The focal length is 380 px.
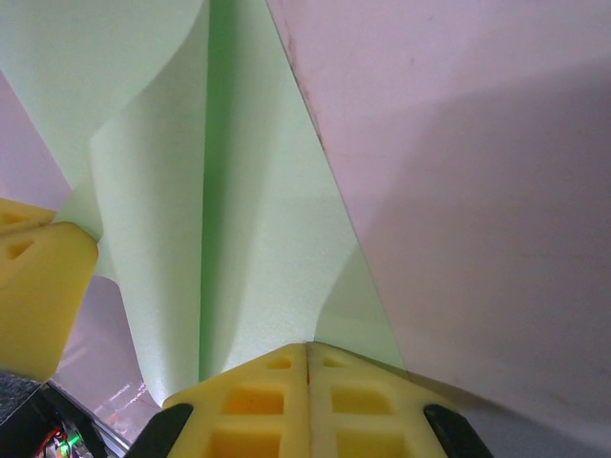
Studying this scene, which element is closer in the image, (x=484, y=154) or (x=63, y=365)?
(x=484, y=154)

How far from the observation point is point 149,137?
75mm

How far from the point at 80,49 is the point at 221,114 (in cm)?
5.2

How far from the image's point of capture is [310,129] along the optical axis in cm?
6.5

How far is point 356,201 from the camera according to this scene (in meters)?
0.067

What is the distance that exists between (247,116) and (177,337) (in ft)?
0.234

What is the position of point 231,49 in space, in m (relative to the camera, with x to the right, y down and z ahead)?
(-0.013, -0.032, 0.066)

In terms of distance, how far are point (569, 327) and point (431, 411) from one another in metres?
0.025

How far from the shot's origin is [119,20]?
8.1 cm

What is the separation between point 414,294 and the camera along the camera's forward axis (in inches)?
2.66

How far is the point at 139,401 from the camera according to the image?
8.10 inches

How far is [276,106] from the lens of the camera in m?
0.067

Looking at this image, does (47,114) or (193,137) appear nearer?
(193,137)

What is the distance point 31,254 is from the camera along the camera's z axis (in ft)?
0.296

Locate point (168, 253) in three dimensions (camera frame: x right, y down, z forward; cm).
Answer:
(-3.3, 0.6, 9.2)

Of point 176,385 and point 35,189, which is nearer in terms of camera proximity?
point 176,385

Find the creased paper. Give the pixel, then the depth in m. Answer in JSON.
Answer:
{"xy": [248, 239], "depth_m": 0.086}

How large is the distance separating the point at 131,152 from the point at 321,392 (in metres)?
0.061
